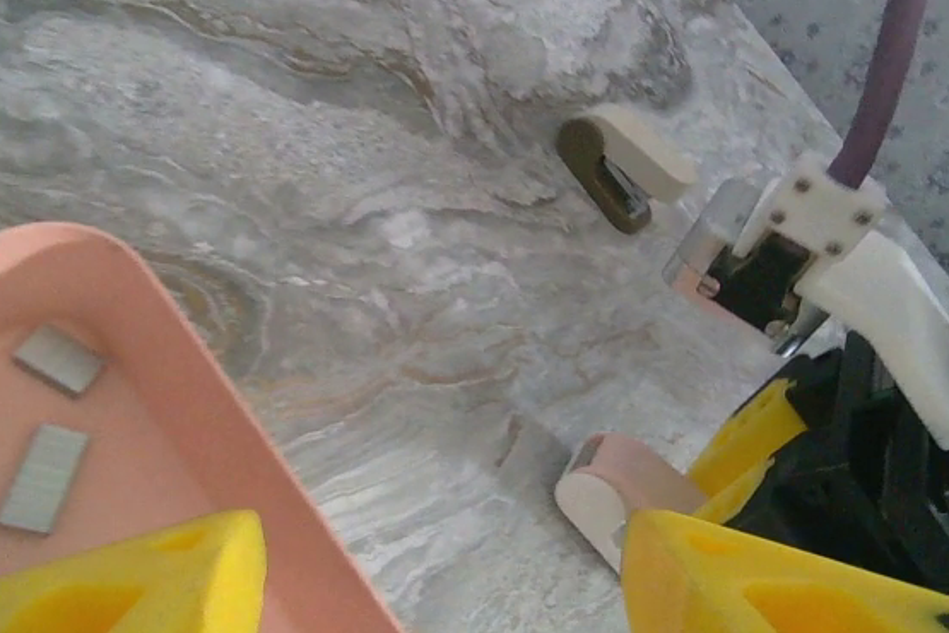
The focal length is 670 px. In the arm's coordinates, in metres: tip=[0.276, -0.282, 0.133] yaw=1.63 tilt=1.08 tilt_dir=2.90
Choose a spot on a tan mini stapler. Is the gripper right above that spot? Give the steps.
Tan mini stapler: at (623, 165)
Where the gripper would land: (234, 625)
Offset right in the image ≈ 0.148 m
Offset up in the image ≈ 0.208 m
Image right, in the arm's axes = (cos(yaw), sin(yaw)) = (cos(1.63), sin(1.63)) = (-0.059, 0.998)
Image up, in the arm's axes = (-sin(yaw), cos(yaw)) = (-0.998, -0.059)
Move = offset right × image right + offset up × image up = 0.148 × (-0.059, 0.998) + 0.208 × (-0.998, -0.059) = (-0.216, 0.135) m
New position = tip + move = (0.276, -0.282) + (-0.216, 0.135) = (0.060, -0.147) m
Distance to move = √((-0.216)² + 0.135²) = 0.255 m
Lined up (within 0.02 m)? 0.255 ≥ 0.02, so no
